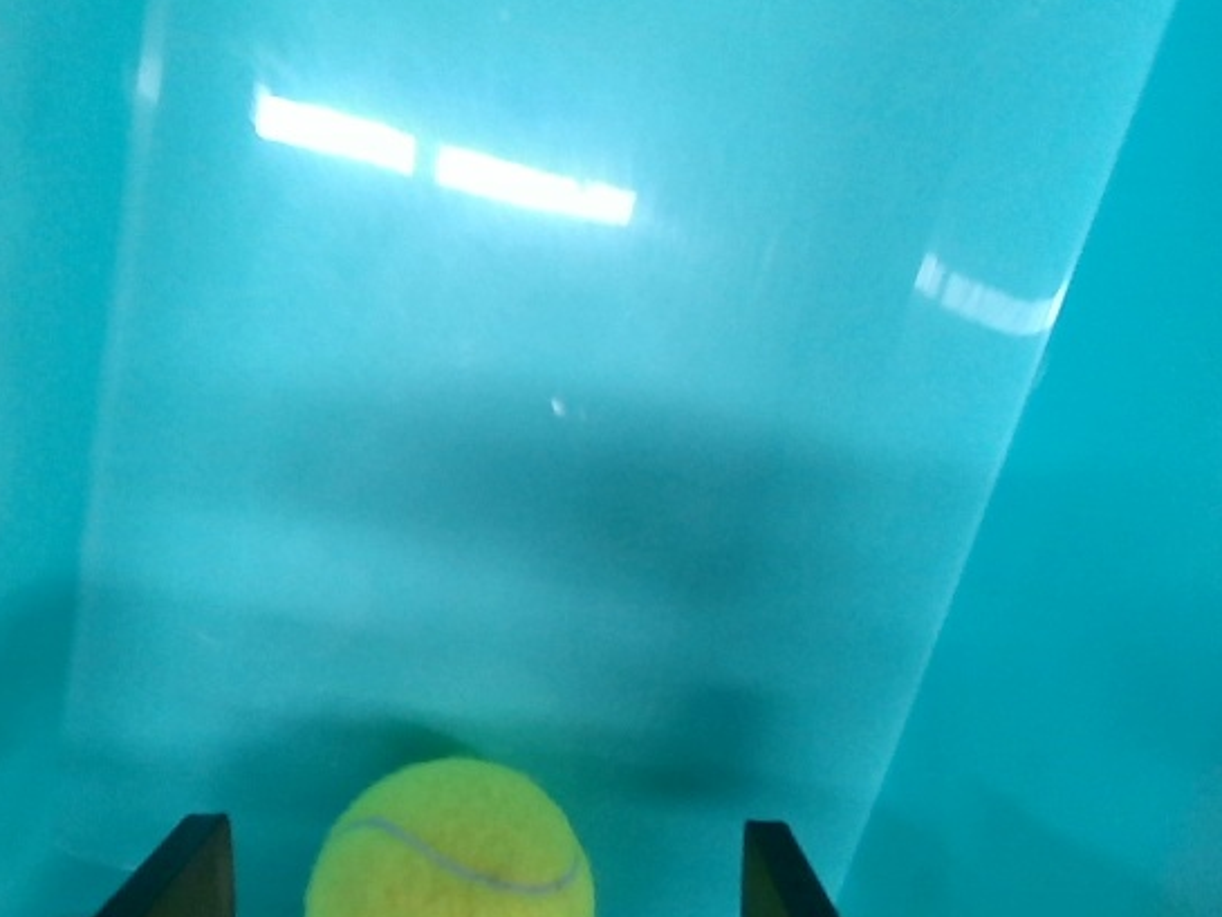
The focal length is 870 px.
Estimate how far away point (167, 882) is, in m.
0.13
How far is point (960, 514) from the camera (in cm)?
22.3
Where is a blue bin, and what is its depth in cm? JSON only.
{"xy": [1086, 545], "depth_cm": 19.3}
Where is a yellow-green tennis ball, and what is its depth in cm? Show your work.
Pixel: (454, 904)
Opposite edges: (306, 908), (595, 908)
Size in the image = 595 - 306 = 289 px
Actual size: about 6.5 cm
Distance = focal length * actual size / size in the image = 870 * 6.5 / 289 = 19.6 cm
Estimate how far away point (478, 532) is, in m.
0.22
